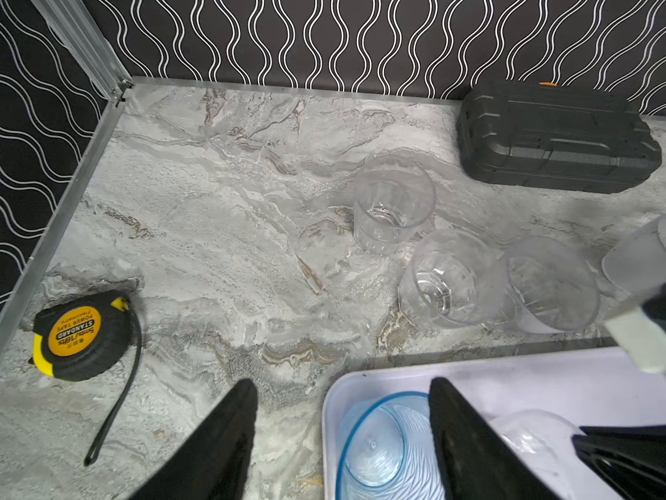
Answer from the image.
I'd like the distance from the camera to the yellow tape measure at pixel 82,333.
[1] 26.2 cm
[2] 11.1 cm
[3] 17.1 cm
1
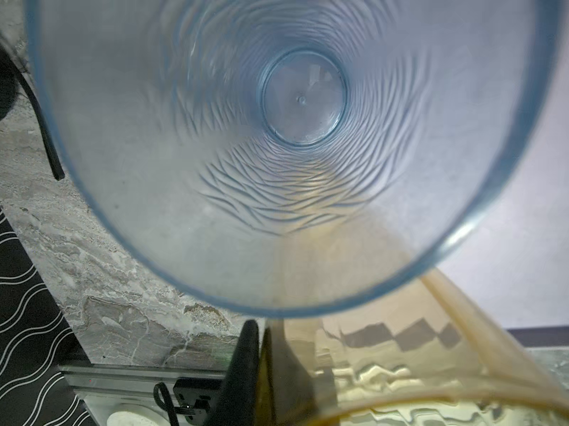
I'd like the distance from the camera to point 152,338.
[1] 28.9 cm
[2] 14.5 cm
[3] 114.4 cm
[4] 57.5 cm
1
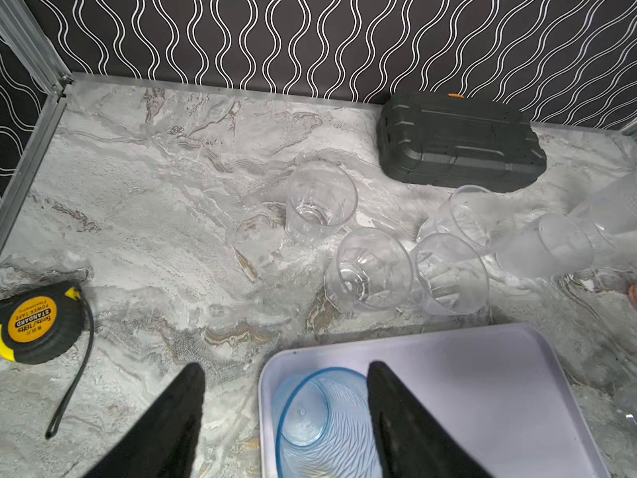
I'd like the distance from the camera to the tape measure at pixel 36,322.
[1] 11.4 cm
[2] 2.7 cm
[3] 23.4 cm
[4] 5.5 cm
3
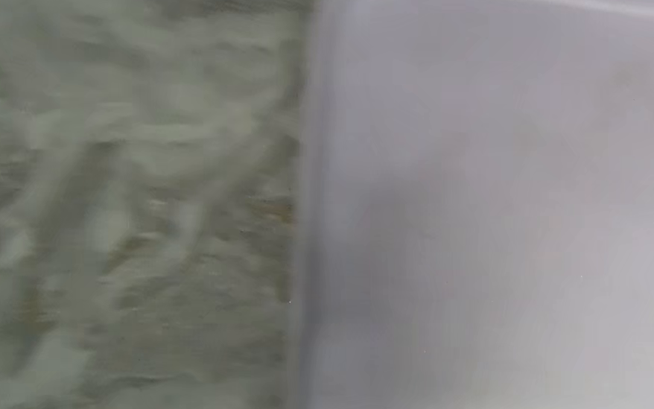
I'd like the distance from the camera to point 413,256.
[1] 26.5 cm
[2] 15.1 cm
2
